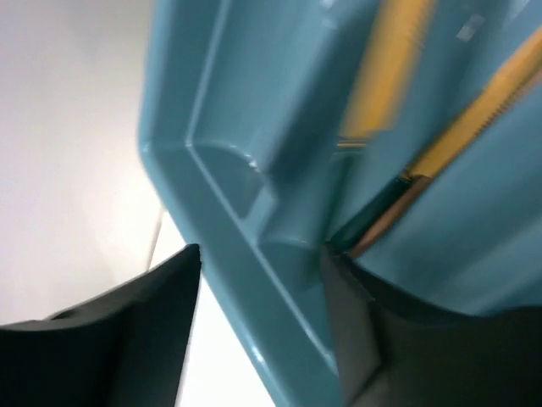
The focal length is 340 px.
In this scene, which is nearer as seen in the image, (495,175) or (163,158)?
(495,175)

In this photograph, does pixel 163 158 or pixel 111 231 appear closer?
pixel 163 158

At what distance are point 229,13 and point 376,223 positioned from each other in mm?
180

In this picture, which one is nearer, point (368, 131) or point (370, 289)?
point (370, 289)

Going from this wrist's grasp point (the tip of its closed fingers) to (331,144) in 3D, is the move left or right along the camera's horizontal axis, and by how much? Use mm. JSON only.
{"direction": "right", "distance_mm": 41}

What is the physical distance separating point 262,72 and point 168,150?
4.29 inches

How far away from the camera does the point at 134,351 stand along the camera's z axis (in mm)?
78

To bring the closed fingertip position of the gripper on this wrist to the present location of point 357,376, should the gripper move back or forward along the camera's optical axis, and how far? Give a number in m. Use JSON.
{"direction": "back", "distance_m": 0.064}

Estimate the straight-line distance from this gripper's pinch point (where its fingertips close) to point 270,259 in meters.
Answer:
0.11

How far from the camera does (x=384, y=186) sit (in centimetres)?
20.8

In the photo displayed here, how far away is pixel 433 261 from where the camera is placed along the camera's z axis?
0.20 meters

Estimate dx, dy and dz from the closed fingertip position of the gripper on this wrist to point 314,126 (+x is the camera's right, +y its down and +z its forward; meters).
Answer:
(0.029, -0.064, 0.040)

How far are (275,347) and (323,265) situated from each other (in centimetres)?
11.3

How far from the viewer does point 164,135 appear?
0.30 metres

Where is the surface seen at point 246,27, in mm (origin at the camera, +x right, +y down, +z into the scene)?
(-19, -132, 246)

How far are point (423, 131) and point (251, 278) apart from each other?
0.495ft

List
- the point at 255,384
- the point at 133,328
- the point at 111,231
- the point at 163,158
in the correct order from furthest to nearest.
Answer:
1. the point at 111,231
2. the point at 255,384
3. the point at 163,158
4. the point at 133,328

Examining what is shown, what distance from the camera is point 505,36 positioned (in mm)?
150

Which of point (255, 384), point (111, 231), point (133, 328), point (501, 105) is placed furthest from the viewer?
point (111, 231)

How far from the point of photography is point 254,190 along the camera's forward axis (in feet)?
0.97

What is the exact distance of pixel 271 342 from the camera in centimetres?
22.2

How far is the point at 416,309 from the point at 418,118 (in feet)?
0.46

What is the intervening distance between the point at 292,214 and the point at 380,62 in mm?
120

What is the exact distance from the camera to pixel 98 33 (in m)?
0.29

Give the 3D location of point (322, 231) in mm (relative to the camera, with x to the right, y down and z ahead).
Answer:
(37, 20, 252)

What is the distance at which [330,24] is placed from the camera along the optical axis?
0.15 m

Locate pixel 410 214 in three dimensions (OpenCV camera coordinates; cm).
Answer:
(8.3, 0.5, 20.2)
